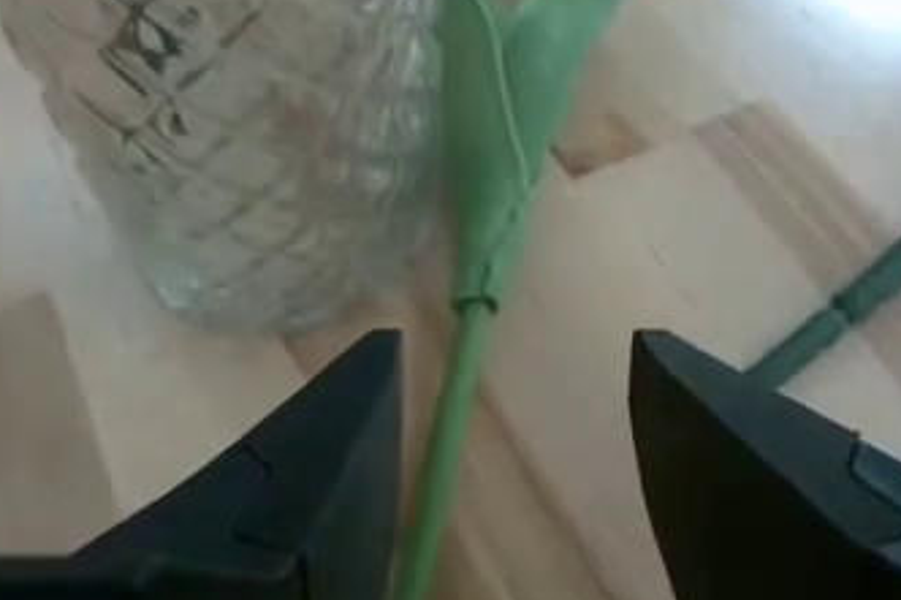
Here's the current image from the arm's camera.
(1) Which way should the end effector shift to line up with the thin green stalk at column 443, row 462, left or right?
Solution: left
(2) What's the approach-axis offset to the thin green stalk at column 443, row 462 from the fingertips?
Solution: 1.0 centimetres
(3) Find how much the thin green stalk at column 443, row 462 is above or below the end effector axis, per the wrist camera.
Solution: down by 2.0 centimetres
